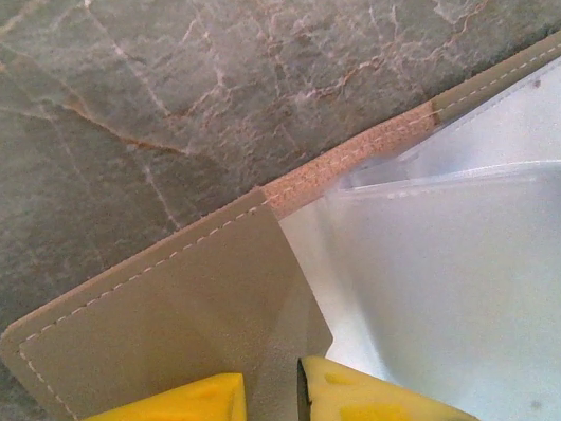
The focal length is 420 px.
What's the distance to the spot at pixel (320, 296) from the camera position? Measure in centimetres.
9.5 cm.
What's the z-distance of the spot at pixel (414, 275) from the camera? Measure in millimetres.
96 mm.
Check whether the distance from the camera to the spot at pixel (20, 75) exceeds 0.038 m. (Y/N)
Y.
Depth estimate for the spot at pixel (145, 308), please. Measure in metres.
0.082 m.
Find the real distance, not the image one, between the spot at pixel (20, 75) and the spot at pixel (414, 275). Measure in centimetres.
8.8 cm.
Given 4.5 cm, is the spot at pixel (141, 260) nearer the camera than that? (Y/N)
N.
